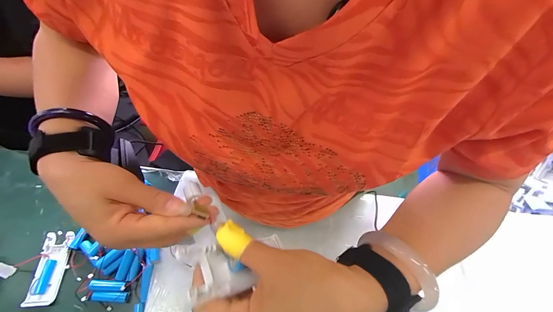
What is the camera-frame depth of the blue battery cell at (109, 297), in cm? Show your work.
Edges: (89, 296), (129, 297)
True span across the line of sight ≈ 5.9 cm
Span in pixels = √((129 − 89)² + (297 − 296)²) = 40 px
Focal length ≈ 260 px
Depth = focal length × true span / span in pixels = 260 × 5.9 / 40 = 38.4 cm
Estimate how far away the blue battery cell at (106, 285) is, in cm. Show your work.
Edges: (88, 285), (125, 286)
True span across the line of sight ≈ 5.6 cm
Span in pixels = √((125 − 88)² + (286 − 285)²) = 37 px
Depth = focal length × true span / span in pixels = 260 × 5.6 / 37 = 39.4 cm
